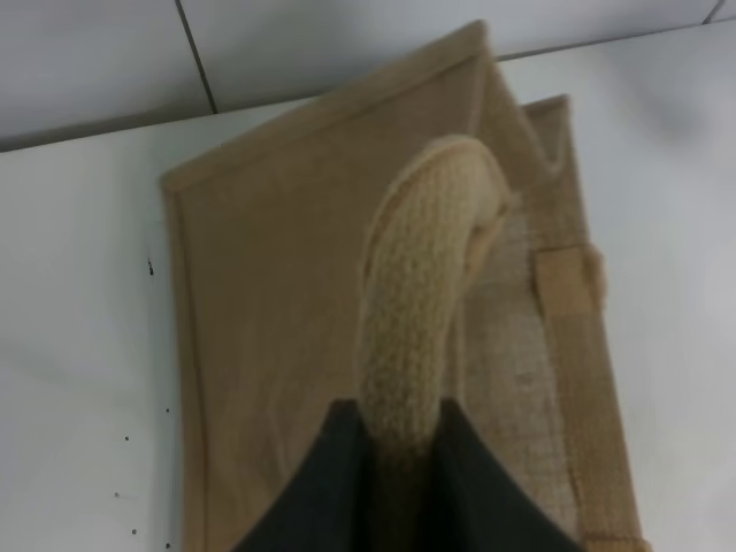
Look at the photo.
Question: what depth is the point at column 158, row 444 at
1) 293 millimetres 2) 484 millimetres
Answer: 2

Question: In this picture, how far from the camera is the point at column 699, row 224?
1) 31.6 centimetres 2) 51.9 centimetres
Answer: 2

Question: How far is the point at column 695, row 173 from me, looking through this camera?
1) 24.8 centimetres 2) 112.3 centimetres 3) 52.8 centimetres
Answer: 3

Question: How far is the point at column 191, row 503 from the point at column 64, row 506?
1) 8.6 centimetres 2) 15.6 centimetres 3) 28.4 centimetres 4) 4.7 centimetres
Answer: 1

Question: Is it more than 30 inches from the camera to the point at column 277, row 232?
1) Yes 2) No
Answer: 2

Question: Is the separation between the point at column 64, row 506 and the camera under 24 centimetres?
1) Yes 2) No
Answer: 2

